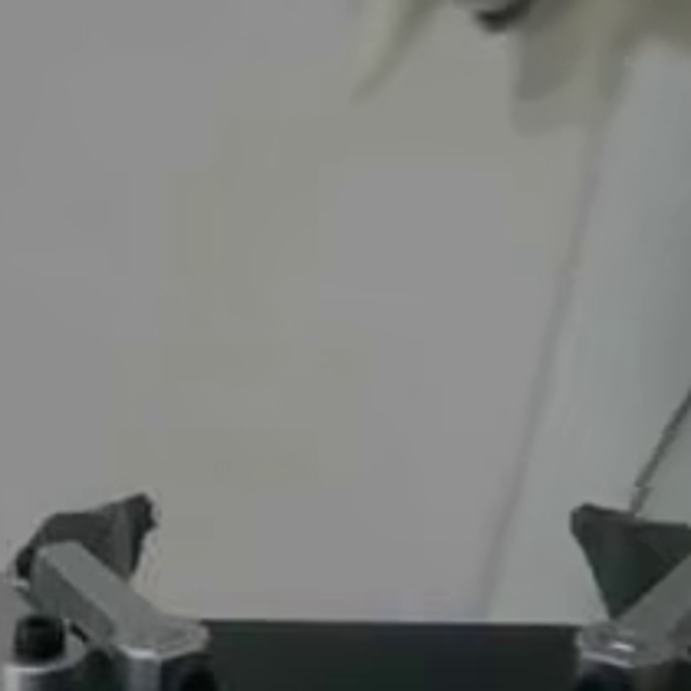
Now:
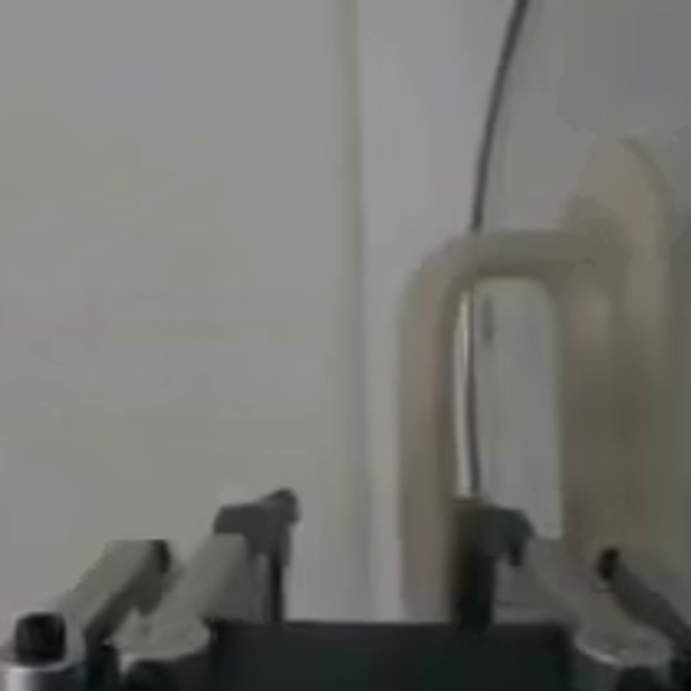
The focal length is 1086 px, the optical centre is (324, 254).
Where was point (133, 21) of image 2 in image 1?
[414, 246]
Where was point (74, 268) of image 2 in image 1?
[327, 406]
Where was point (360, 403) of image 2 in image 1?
[501, 557]
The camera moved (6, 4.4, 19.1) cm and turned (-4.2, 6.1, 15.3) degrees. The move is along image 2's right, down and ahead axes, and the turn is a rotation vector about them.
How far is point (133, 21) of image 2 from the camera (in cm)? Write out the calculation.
Same point in image 1: (414, 246)
Lens distortion: small
With the camera's turn undone = (414, 246) rotated by (4.2, -6.1, -15.3) degrees = (284, 159)
Parallax in x = 284 - 133 = 151 px
Pixels from centre = 284 - 324 = -40 px
Depth = (focal length * move right - pixels from centre * move ahead) / parallax = (1086 * 6 - (-40) * 19.1) / 151 = (6516 - (-764)) / 151 = 7280 / 151 = 48.2 cm
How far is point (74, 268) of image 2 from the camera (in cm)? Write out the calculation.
Same point in image 1: (327, 406)
Lens distortion: small
With the camera's turn undone = (327, 406) rotated by (4.2, -6.1, -15.3) degrees = (242, 336)
Parallax in x = 242 - 74 = 168 px
Pixels from centre = 242 - 324 = -82 px
Depth = (focal length * move right - pixels from centre * move ahead) / parallax = (1086 * 6 - (-82) * 19.1) / 168 = (6516 - (-1566.2)) / 168 = 8082.2 / 168 = 48.1 cm
